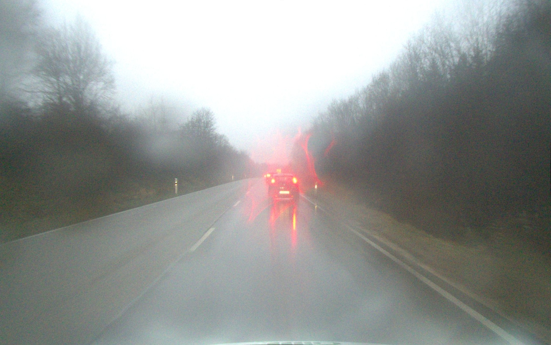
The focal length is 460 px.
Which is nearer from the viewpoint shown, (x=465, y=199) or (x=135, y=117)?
(x=465, y=199)

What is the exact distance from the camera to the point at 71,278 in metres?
6.80

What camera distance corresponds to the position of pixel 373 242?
1043 cm

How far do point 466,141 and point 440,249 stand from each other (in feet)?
32.4

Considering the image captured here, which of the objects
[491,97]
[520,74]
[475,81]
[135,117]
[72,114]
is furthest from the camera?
[135,117]

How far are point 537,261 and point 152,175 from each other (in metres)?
35.1

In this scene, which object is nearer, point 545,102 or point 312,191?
point 545,102

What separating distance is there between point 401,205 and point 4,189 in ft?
56.2

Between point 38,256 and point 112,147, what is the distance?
25856mm

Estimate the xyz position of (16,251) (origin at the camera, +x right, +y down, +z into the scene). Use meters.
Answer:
(-5.01, 1.48, 8.81)

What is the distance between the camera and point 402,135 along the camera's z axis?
29965 mm

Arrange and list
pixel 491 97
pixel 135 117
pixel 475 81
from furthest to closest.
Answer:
1. pixel 135 117
2. pixel 475 81
3. pixel 491 97

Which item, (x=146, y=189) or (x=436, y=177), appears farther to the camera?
(x=146, y=189)

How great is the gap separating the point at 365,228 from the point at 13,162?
48.7 feet

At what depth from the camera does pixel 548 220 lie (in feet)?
38.3

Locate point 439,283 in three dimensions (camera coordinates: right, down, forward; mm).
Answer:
(2267, 1544, 6603)

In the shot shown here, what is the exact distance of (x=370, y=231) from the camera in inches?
510

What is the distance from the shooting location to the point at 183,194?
1205 inches

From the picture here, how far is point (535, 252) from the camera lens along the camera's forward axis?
1271cm

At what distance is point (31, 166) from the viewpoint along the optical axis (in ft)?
71.7

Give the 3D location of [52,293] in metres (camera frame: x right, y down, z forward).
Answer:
(-2.94, 1.52, 5.98)

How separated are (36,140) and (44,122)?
158 cm

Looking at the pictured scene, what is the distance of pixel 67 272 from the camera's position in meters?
7.23
